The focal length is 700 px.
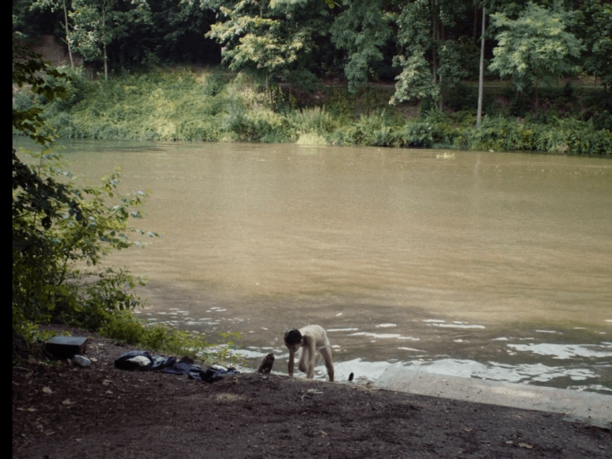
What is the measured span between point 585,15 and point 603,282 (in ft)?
83.4

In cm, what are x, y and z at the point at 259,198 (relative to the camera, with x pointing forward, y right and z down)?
(1740, -116, -76)

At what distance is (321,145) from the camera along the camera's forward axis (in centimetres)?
3443

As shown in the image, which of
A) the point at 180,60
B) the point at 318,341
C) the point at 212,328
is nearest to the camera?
the point at 318,341

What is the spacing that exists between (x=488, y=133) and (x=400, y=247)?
69.9 feet

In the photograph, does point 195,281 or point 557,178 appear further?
point 557,178

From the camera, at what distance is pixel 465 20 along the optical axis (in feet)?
126

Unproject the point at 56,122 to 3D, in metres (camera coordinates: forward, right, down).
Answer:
(38.67, -13.79, -5.89)

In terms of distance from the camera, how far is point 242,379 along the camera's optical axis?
17.7 feet

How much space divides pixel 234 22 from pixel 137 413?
118ft

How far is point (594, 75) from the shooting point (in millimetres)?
34329

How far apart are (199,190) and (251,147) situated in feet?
48.4

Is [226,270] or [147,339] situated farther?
[226,270]

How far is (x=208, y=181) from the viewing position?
2024 centimetres

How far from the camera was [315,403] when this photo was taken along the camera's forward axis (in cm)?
494

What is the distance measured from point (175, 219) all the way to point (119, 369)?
8981mm

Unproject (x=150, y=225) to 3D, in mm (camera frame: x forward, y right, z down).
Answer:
(13646, -3033, -80)

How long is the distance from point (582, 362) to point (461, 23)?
34.7m

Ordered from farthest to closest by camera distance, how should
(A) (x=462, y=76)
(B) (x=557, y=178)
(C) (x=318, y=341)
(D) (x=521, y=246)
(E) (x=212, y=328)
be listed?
(A) (x=462, y=76) > (B) (x=557, y=178) > (D) (x=521, y=246) > (E) (x=212, y=328) > (C) (x=318, y=341)

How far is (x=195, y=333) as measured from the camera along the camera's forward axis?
7.59 m

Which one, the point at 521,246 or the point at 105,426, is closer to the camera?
the point at 105,426

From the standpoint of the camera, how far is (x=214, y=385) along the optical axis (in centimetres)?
534

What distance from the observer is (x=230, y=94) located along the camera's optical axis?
40.8 meters
